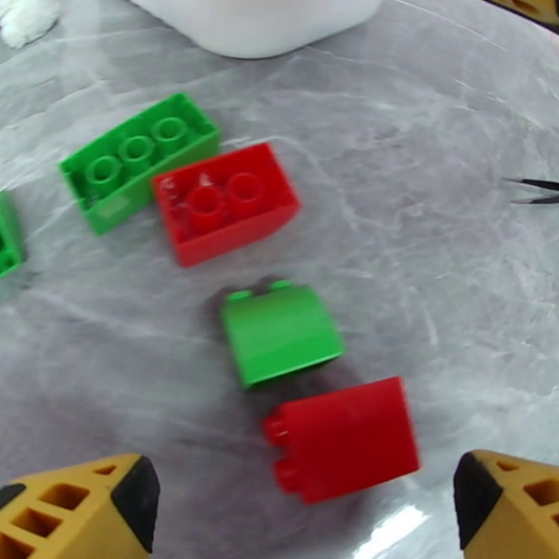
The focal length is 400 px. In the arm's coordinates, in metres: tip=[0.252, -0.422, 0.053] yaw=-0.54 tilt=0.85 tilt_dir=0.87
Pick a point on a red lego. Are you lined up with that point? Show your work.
Red lego: pixel (344, 439)
Going straight down, the gripper lands at: (307, 469)
Gap right in the picture ≈ 0.011 m
Gap up in the picture ≈ 0.009 m
Picture right, in the arm's axes = (cos(yaw), sin(yaw)) = (cos(-0.54), sin(-0.54)) = (0.858, -0.514)
Picture up, in the arm's axes = (-sin(yaw), cos(yaw)) = (0.514, 0.858)
Move = gap right × picture right + gap up × picture up = 0.011 × (0.858, -0.514) + 0.009 × (0.514, 0.858) = (0.014, 0.002) m
Goal = tip + move = (0.252, -0.422) + (0.014, 0.002) = (0.266, -0.420) m
Distance to move = √(0.014² + 0.002²) = 0.014 m
Lined up (within 0.02 m)? 0.014 < 0.02, so yes
